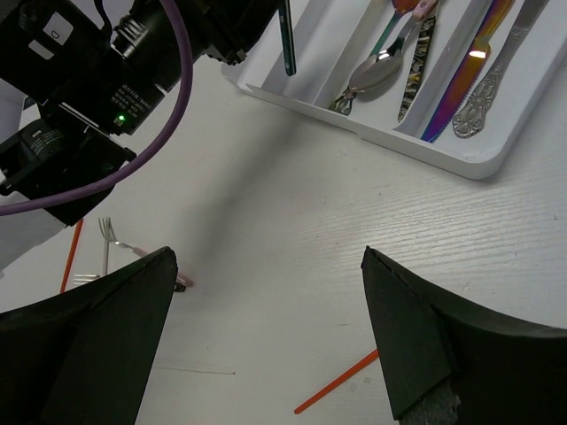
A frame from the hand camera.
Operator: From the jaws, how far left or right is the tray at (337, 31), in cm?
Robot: 6.9 centimeters right
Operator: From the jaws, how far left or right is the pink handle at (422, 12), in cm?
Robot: 14.5 centimeters right
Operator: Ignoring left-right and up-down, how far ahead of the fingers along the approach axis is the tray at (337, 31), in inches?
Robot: 13.9 inches
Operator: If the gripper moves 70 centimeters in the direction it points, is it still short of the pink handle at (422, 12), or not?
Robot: Nope
